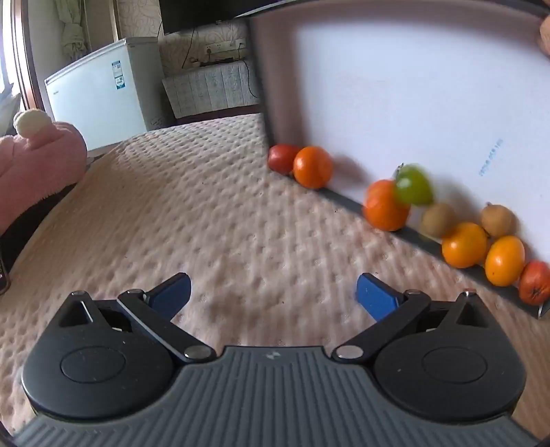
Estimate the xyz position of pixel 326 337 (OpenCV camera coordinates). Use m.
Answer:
(0.029, 0.068, 0.131)

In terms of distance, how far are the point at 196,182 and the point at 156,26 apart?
7.104ft

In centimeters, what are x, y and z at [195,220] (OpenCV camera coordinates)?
(-7.3, 0.5, 23.1)

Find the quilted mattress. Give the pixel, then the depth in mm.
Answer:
[206, 213], 237 mm

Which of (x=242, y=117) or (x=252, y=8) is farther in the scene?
(x=252, y=8)

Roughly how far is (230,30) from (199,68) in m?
0.41

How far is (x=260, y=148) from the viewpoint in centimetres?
34.5

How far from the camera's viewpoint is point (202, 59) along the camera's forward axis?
5.816ft

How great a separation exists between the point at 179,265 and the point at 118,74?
5.549ft

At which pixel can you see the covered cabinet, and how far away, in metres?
(213, 86), 1.560 metres

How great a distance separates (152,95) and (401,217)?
1.88 meters

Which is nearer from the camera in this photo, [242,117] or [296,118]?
[296,118]

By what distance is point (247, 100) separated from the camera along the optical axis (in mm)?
1620

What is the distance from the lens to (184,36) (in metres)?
1.63

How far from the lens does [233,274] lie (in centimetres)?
17.6

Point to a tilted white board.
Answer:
[395, 96]

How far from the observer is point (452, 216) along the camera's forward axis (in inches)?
6.00

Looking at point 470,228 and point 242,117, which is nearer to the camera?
point 470,228

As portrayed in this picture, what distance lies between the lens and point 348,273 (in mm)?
166

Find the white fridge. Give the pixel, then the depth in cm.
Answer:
(100, 100), 132.3 cm

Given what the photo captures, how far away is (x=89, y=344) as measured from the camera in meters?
0.05
